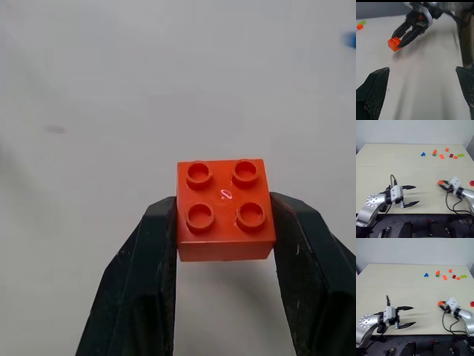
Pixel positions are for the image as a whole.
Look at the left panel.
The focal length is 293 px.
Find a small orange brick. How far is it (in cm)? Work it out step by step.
Location: (224, 210)
Endpoints: (223, 160), (227, 261)
Span in the image = sqrt((227 - 223)^2 + (261 - 160)^2) = 101 px
Real span ≈ 3.3 cm
Depth = focal length * real span / span in the image = 293 * 3.3 / 101 = 9.6 cm
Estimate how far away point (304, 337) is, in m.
0.068
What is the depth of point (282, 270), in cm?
8.1
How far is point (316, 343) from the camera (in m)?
0.065
